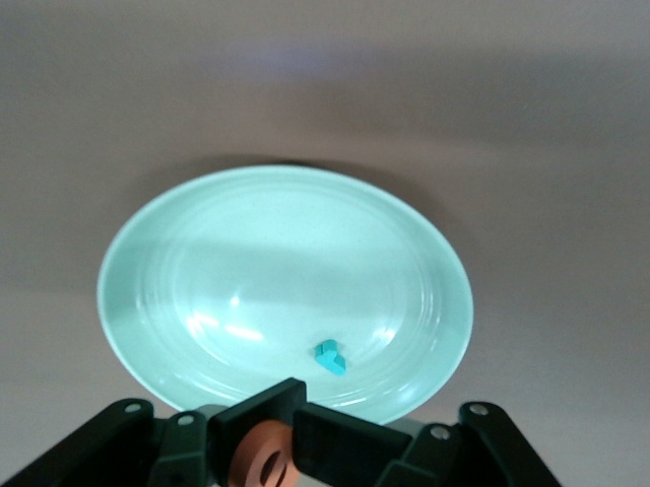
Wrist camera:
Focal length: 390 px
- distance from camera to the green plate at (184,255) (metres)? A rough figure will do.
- 0.21 m
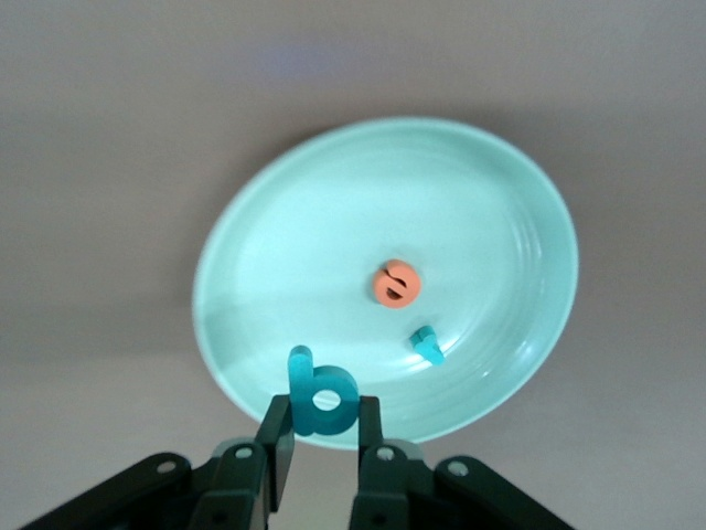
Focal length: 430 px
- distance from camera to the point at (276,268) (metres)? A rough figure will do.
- 0.22 m
